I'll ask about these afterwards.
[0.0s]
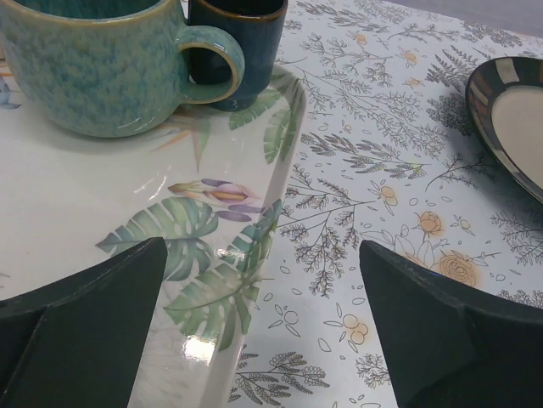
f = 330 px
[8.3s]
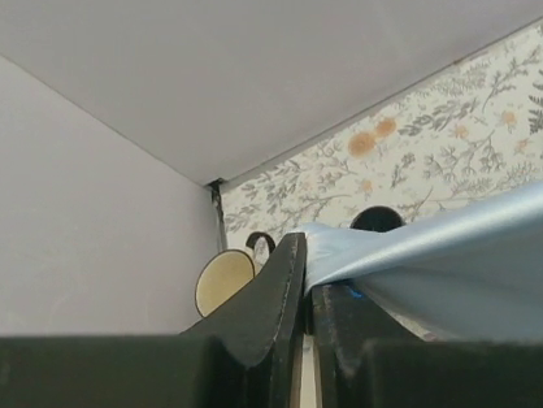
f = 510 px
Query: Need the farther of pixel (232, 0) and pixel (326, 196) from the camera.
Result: Pixel (326, 196)
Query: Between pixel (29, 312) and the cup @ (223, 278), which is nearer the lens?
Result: Pixel (29, 312)
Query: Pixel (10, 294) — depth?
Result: About 48.2 centimeters
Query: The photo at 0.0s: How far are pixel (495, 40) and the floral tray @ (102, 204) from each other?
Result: About 48.5 centimeters
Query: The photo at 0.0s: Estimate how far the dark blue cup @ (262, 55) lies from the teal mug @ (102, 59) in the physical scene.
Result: About 10.2 centimeters
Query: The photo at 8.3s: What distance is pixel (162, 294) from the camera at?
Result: About 66.4 centimeters
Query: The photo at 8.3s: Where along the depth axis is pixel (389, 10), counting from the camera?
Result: About 60.5 centimeters
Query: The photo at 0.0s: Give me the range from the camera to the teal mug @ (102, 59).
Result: About 17.0 centimeters
